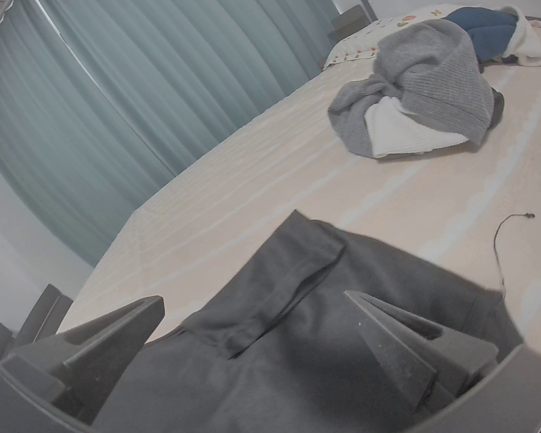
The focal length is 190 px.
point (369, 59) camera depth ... 57 cm.
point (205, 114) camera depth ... 116 cm.
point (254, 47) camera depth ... 98 cm.
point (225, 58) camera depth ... 99 cm.
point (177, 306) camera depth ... 22 cm.
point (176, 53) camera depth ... 90 cm.
